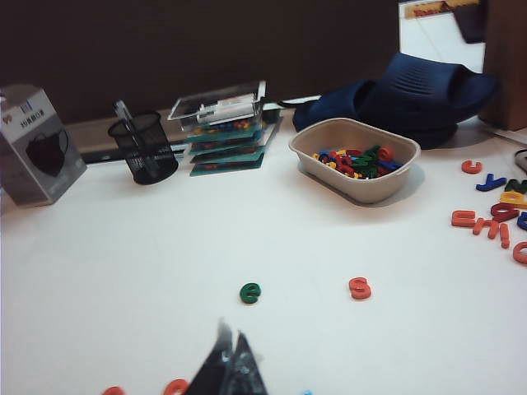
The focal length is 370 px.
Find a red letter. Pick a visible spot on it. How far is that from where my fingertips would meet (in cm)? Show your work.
Where the fingertips would meet: pixel (233, 342), depth ≈ 9.6 cm
Red letter: pixel (360, 286), depth ≈ 37.7 cm
Ahead = object depth − fingertip depth = 37.7 − 9.6 = 28.1 cm
Right of the fingertips ≈ 10.1 cm
Down from the fingertips ≈ 5.4 cm
Distance = √(ahead² + right² + down²) = √(28.1² + 10.1² + 5.4²) = 30.3 cm
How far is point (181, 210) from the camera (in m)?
0.572
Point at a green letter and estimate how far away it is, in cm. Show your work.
Location: (251, 291)
Edges: (239, 293), (260, 293)
Size in the image = 260 − 239 = 21 px
Physical size ≈ 2.3 cm
Depth = focal length × physical size / size in the image = 370 × 2.3 / 21 = 40.5 cm
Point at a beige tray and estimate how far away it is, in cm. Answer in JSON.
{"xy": [395, 176], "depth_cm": 44.8}
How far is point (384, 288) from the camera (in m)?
0.375
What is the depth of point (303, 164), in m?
0.601
